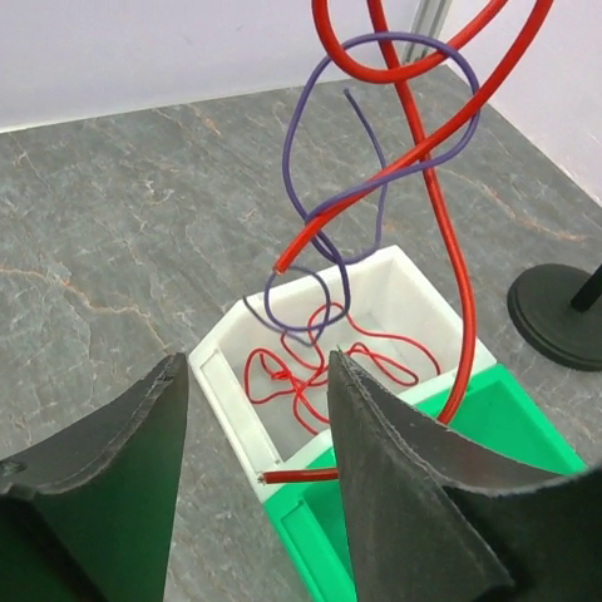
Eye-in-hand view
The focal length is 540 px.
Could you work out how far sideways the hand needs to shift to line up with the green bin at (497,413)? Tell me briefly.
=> Around 6.5 inches to the right.
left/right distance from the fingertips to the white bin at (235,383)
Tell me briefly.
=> About 0.7 inches to the left, I think.
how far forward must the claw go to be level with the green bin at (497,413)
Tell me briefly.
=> Around 3.8 inches to go.
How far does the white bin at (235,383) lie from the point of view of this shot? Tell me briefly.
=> That's 15.1 inches.
